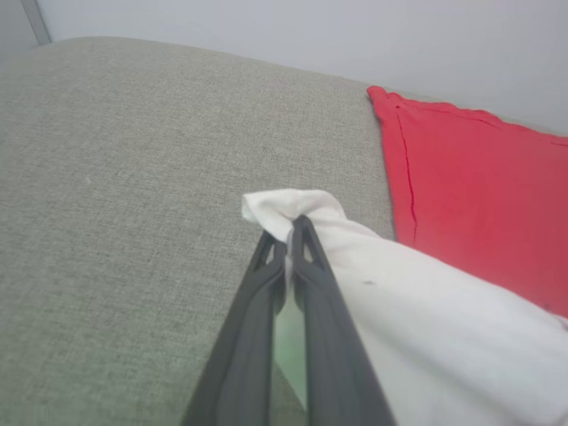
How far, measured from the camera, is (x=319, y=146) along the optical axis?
0.230 m

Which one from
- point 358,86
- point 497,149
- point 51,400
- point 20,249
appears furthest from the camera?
point 358,86

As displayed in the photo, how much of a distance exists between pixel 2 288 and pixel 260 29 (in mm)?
493

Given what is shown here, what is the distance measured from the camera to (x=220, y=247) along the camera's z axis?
16.1cm

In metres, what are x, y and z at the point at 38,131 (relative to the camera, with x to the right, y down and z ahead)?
(-0.174, -0.058, 0.209)

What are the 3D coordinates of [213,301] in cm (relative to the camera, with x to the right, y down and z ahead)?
(-3.4, 4.2, 14.3)

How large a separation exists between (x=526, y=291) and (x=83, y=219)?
258 millimetres

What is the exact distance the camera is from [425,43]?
1.472 ft

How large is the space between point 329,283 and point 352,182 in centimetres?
14.4

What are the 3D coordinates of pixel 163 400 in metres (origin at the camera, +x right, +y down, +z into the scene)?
(-0.047, 0.074, 0.118)

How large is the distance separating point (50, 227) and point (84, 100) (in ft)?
0.439

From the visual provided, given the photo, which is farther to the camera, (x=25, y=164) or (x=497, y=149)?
(x=497, y=149)

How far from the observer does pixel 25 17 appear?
495 mm

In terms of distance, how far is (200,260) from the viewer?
0.155 m

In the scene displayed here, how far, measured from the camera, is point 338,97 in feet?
0.989

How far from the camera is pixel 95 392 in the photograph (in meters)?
0.117

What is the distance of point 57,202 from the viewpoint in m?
0.169

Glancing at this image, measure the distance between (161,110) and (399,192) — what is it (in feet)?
0.649

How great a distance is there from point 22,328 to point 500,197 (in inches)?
11.82

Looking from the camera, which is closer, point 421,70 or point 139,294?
point 139,294

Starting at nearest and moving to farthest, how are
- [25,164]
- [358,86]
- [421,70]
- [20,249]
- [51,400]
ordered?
[51,400], [20,249], [25,164], [358,86], [421,70]

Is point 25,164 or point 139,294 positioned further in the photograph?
point 25,164

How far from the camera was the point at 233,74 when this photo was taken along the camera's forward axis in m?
0.305
